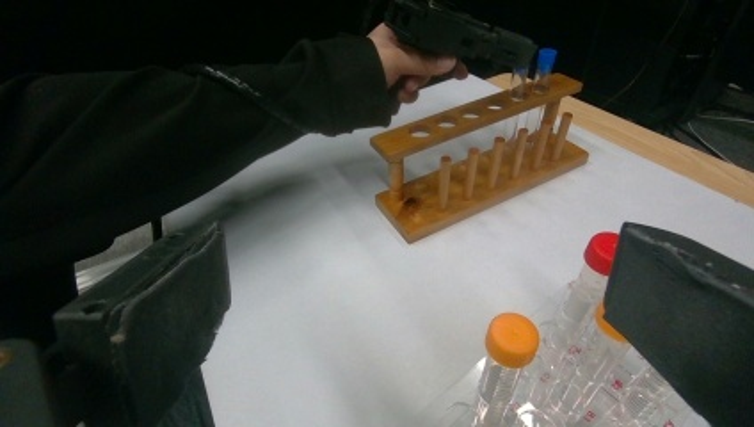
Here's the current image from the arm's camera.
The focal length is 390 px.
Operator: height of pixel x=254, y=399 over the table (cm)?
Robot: 0.0
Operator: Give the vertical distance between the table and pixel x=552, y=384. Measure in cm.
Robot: 6.7
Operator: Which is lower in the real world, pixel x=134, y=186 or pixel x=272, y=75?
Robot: pixel x=134, y=186
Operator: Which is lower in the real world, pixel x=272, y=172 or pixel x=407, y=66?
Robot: pixel x=272, y=172
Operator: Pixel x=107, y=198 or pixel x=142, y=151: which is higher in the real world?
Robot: pixel x=142, y=151
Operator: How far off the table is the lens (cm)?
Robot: 26.9
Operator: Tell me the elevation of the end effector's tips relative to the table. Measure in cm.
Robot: 18.9
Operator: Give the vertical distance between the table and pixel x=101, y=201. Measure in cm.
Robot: 10.9
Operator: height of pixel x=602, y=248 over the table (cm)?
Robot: 12.5
